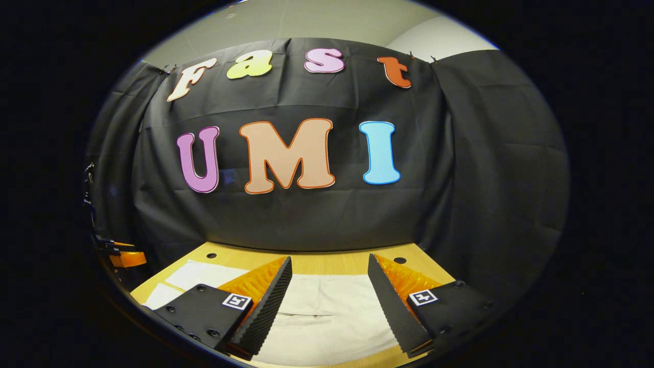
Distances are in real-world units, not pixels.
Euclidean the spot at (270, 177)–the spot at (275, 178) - 2.0cm
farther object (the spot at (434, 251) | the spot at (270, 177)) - the spot at (434, 251)
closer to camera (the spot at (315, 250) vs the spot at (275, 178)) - the spot at (275, 178)
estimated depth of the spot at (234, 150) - 53.2cm
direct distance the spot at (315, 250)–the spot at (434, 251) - 64.0cm
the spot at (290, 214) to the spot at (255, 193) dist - 16.5cm
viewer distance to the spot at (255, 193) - 58.0cm
